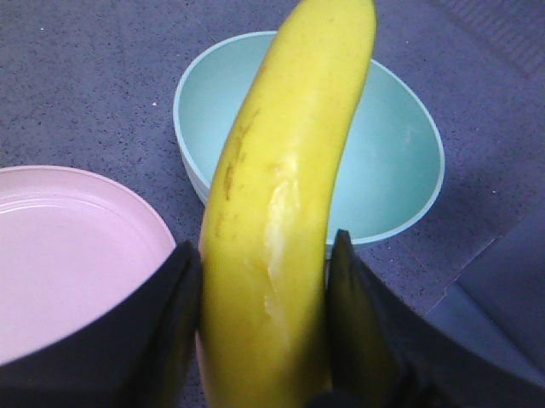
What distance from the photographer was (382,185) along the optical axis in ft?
1.113

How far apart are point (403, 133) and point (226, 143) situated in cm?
24.9

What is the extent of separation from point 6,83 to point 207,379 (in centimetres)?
37.7

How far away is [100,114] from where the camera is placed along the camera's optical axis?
1.259 feet

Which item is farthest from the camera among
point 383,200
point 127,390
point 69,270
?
point 383,200

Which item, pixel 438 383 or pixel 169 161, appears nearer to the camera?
pixel 438 383

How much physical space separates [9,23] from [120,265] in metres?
0.299

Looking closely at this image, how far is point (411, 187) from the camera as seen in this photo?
1.018 ft

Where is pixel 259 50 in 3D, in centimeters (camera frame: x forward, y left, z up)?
(34.8, 1.2, 11.2)

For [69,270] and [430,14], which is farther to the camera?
[430,14]

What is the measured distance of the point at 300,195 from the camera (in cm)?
11.3

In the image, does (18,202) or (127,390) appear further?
(18,202)

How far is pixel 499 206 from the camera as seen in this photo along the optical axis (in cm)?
42.6

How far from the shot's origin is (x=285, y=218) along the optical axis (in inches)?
4.32

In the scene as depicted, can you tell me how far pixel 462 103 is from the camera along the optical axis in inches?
20.19

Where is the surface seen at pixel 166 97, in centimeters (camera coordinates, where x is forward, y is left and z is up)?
(41.4, 10.5, 8.7)

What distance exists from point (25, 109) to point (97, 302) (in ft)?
0.641

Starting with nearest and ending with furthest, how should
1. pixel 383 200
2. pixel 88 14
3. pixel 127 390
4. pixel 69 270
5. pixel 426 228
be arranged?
pixel 127 390
pixel 69 270
pixel 383 200
pixel 426 228
pixel 88 14

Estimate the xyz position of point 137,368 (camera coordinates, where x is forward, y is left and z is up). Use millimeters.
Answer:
(68, 22, -30)

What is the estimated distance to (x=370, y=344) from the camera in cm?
8.6

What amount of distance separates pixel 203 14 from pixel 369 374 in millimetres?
496

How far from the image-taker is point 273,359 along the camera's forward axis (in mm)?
105

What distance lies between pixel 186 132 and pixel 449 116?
1.098ft
